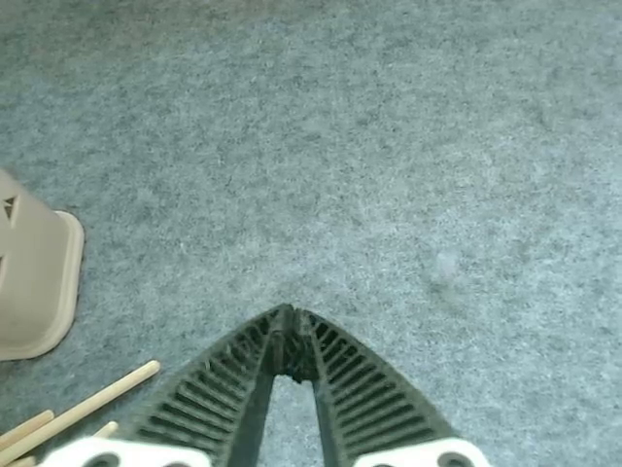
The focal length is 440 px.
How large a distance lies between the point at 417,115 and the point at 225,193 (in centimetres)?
11.0

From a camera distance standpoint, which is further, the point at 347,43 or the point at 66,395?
the point at 347,43

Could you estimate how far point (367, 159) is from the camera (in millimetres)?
227

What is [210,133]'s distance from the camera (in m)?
0.241

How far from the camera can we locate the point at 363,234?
20.8 cm

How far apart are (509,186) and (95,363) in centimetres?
20.7

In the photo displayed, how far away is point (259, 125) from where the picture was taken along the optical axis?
24.1cm

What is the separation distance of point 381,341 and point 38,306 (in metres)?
0.145

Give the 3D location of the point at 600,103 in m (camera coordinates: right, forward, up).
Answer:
(0.146, 0.231, 0.068)

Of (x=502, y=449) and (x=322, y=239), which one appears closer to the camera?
(x=502, y=449)

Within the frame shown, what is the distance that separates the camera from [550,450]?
16.4 centimetres

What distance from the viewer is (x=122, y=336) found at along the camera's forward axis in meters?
0.196

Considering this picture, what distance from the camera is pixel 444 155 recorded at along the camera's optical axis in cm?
22.4

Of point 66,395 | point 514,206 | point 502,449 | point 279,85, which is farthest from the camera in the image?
point 279,85

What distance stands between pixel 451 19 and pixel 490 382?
20.8 centimetres

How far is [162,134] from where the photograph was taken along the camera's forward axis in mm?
243

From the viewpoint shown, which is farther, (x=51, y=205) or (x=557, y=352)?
(x=51, y=205)

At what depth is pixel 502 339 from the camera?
0.599 ft

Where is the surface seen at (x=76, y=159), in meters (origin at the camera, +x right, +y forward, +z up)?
(-0.134, 0.240, 0.041)

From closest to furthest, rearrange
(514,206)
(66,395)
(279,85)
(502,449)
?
(502,449)
(66,395)
(514,206)
(279,85)

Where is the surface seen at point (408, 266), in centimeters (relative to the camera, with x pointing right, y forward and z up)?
(3.9, 20.0, -1.5)

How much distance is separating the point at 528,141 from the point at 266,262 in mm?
145

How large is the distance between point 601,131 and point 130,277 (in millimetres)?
244
